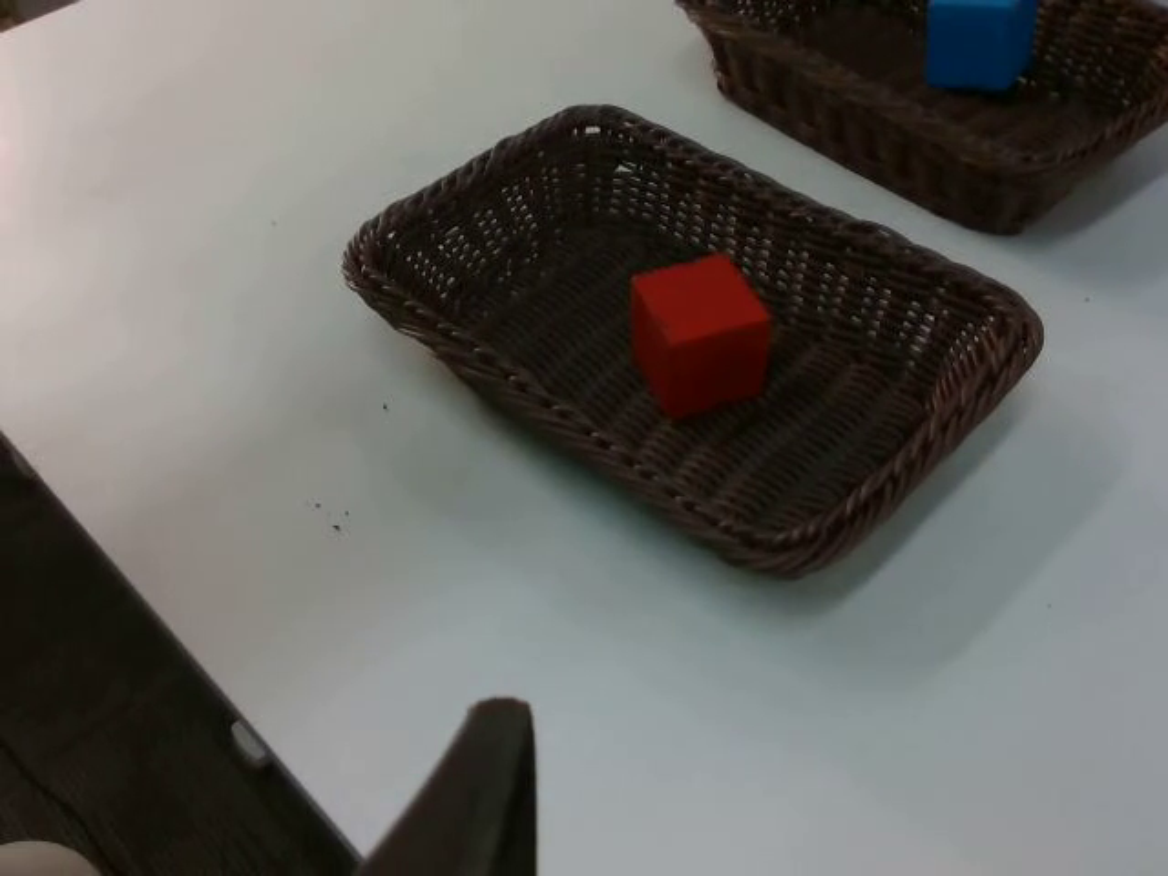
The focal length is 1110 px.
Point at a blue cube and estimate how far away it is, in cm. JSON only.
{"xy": [980, 41], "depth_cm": 65.7}
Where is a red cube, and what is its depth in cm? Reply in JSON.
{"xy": [698, 333], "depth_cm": 49.0}
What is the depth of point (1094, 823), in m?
0.399
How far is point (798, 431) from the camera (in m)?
0.514
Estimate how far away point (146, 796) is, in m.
1.246
